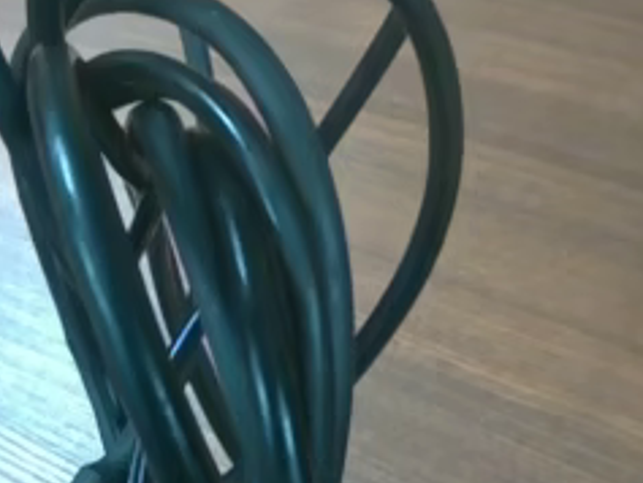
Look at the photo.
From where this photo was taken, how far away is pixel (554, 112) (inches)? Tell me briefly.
Close to 22.2 inches.
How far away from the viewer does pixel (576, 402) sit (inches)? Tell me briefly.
Around 18.3 inches.
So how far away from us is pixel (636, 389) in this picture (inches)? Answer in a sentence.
I'd say 18.2 inches.
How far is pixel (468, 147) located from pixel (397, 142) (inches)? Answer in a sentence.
My estimate is 1.8 inches.
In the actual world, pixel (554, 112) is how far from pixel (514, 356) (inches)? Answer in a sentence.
They're about 6.8 inches apart.
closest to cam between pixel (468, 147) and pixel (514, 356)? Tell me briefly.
pixel (514, 356)
